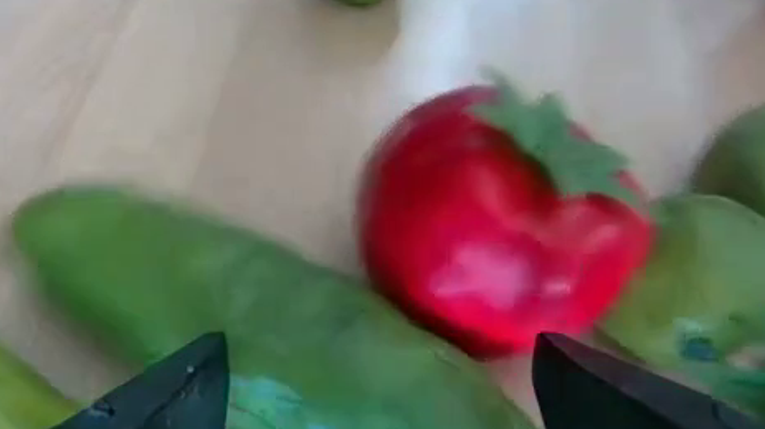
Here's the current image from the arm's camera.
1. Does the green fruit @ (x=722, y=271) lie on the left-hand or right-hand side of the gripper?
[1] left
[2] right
2
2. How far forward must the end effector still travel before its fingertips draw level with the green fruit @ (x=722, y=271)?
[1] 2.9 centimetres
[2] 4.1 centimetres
1
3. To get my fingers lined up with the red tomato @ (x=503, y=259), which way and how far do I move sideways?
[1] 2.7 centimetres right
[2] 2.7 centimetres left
1
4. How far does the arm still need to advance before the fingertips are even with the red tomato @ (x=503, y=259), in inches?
0.6 inches.
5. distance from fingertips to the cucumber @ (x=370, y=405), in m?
0.009 metres.
